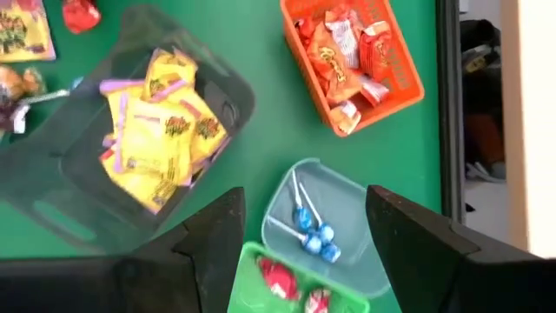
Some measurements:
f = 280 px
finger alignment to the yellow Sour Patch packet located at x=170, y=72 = left: 0.116 m and up: 0.034 m
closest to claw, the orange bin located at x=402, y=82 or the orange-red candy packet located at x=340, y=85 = the orange-red candy packet
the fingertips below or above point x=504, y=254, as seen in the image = above
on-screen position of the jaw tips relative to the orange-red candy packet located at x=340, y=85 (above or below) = below
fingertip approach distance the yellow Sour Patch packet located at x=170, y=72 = 0.192 m
